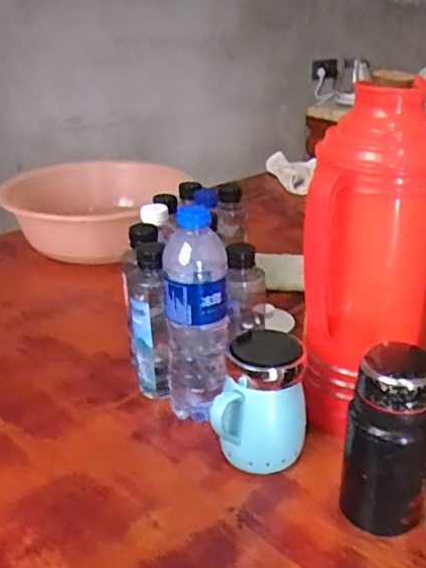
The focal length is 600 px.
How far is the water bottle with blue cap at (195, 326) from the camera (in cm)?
62.2
